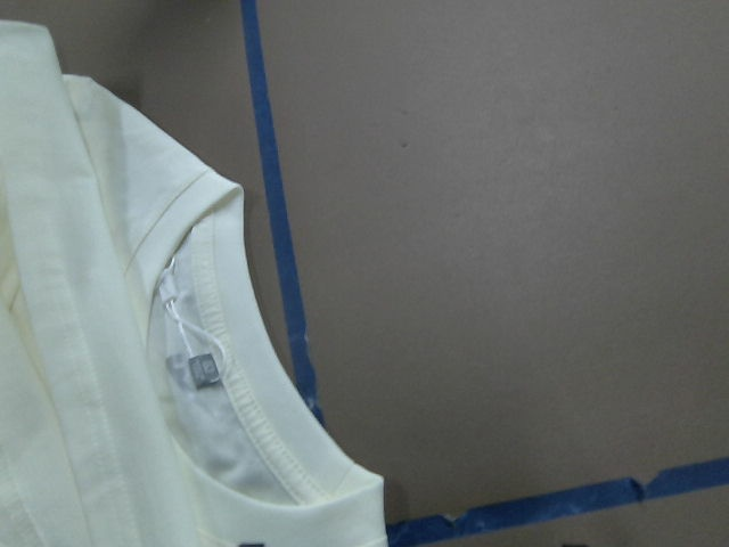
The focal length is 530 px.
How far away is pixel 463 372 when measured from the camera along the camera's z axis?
9.39 inches

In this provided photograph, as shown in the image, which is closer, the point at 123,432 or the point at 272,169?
the point at 123,432

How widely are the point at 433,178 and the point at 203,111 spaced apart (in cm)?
14.3

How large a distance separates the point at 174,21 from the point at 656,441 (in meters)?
0.36

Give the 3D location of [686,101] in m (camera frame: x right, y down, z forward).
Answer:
(0.166, -0.088, 0.272)

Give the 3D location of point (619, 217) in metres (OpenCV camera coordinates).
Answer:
(0.123, -0.027, 0.255)

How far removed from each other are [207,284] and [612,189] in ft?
0.68

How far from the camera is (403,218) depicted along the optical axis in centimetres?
27.0

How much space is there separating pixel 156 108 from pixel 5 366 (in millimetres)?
164

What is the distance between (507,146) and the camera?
0.28 metres

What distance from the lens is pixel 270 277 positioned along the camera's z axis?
26.9 cm

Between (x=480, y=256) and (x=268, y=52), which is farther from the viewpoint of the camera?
(x=268, y=52)

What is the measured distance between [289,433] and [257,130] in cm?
16.9

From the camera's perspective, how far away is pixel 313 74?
310 millimetres

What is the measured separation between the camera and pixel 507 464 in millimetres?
221

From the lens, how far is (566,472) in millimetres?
217

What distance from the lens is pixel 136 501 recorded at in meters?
0.23

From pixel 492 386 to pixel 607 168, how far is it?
0.414 ft

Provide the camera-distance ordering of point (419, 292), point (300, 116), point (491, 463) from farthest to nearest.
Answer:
1. point (300, 116)
2. point (419, 292)
3. point (491, 463)

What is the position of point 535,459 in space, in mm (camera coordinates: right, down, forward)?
(71, 79, 221)

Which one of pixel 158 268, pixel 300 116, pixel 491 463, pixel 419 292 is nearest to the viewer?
pixel 491 463

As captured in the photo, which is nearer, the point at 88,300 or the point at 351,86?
the point at 88,300

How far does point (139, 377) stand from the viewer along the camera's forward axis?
247 millimetres
